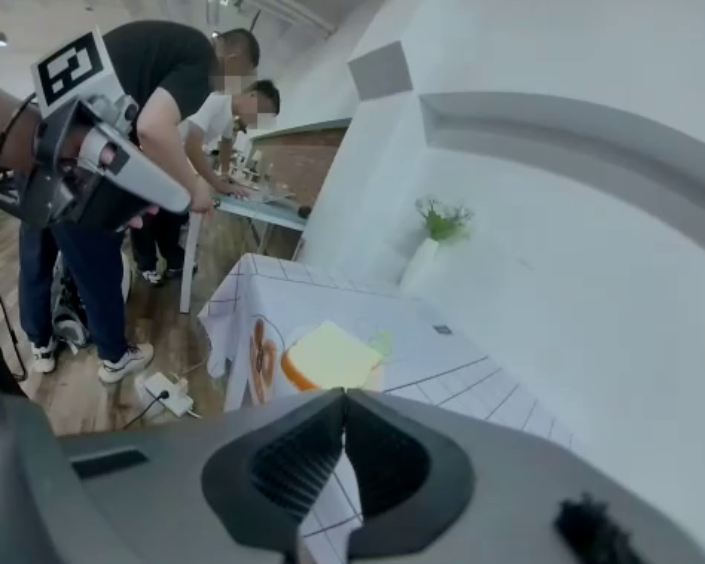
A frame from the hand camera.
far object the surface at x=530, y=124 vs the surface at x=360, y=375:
the surface at x=530, y=124
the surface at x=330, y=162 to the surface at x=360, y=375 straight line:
174.1 centimeters
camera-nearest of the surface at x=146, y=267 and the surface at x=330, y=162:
the surface at x=146, y=267
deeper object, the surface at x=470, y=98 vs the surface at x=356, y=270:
the surface at x=356, y=270
